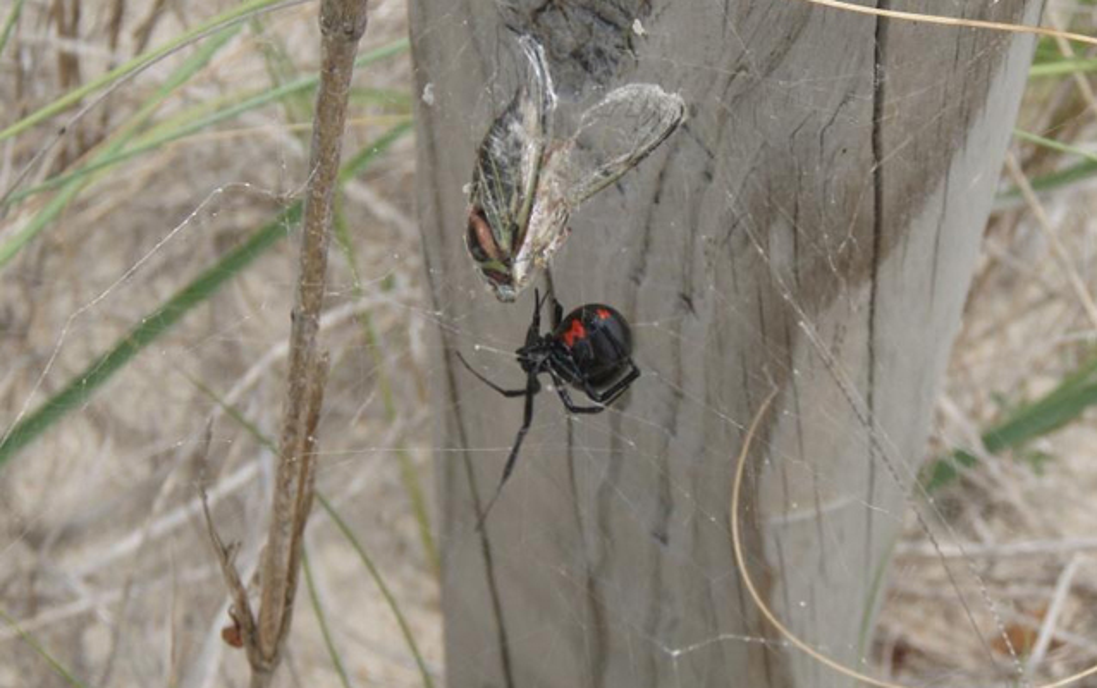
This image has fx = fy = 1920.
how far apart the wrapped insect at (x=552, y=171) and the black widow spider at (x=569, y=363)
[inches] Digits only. 1.1
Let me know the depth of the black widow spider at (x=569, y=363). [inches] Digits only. 9.2
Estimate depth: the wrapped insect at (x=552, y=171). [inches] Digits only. 8.6
